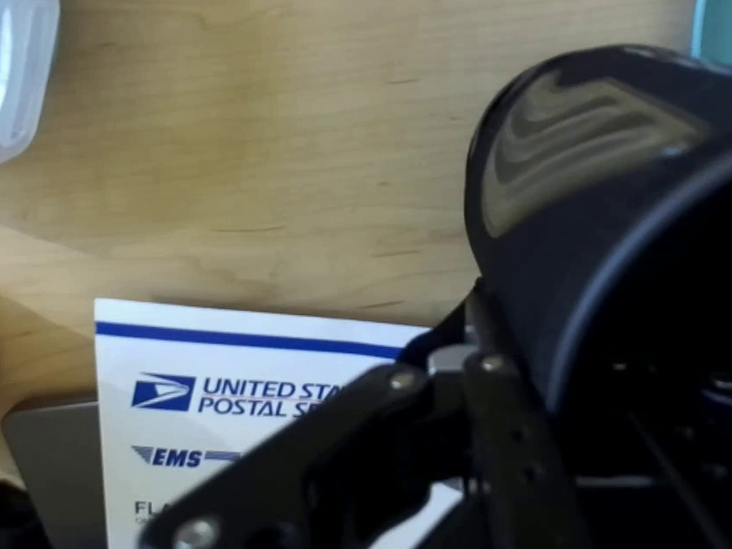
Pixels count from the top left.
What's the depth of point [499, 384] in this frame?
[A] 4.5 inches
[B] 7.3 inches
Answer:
[A] 4.5 inches
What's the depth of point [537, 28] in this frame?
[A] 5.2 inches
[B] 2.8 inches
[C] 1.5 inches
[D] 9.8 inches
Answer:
[D] 9.8 inches
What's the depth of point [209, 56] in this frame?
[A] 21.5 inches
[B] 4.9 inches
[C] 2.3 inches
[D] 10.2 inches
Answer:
[D] 10.2 inches
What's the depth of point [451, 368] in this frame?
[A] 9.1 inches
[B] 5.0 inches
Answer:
[B] 5.0 inches
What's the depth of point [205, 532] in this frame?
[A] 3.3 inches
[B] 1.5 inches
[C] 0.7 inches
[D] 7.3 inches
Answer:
[A] 3.3 inches
